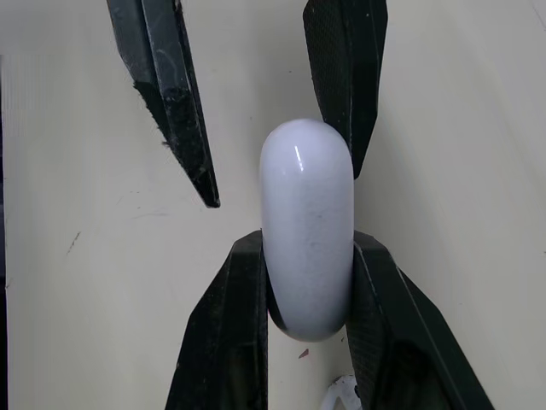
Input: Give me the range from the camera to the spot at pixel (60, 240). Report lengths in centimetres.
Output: That's 17.6 cm.
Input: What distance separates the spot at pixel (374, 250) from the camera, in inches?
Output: It's 2.9 in away.
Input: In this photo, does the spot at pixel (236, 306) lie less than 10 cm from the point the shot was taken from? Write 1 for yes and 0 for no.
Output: 1
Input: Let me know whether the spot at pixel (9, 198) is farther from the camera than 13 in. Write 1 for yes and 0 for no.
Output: 0
